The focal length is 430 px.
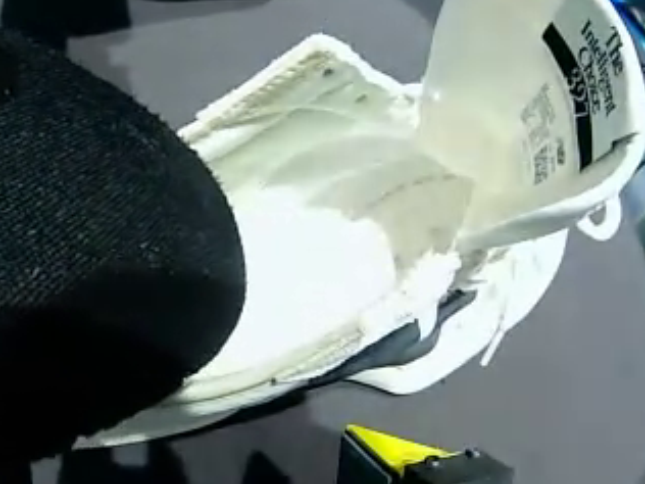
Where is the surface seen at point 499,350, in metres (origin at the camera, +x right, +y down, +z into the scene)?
(0.104, 0.058, 0.229)

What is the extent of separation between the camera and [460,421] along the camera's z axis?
0.204m

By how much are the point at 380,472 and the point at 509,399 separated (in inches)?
6.72

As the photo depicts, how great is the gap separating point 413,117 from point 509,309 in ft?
0.324

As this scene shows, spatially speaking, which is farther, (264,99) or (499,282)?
(499,282)

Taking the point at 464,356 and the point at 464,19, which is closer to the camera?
the point at 464,19

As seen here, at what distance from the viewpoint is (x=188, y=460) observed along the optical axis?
6.26 inches

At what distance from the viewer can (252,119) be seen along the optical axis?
120mm

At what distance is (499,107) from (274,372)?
94mm

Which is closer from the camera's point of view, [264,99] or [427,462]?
[427,462]

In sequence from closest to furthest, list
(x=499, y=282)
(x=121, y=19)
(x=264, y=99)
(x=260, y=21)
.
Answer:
(x=264, y=99) → (x=499, y=282) → (x=121, y=19) → (x=260, y=21)

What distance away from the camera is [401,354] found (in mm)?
155

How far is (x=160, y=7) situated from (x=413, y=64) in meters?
0.192

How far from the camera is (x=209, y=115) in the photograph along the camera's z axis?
116mm

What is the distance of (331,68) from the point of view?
0.362 ft

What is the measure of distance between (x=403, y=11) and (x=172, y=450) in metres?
0.375

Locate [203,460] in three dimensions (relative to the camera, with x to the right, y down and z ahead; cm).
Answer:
(-4.7, 9.2, 16.1)

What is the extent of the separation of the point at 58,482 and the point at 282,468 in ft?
0.325

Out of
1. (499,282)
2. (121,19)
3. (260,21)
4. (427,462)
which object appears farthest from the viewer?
(260,21)

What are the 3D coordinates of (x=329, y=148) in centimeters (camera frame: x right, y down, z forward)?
(0.3, -3.2, 14.7)

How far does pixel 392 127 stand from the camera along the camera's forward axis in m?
0.142

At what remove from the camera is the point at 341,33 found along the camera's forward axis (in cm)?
30.3

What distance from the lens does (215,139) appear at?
0.397ft
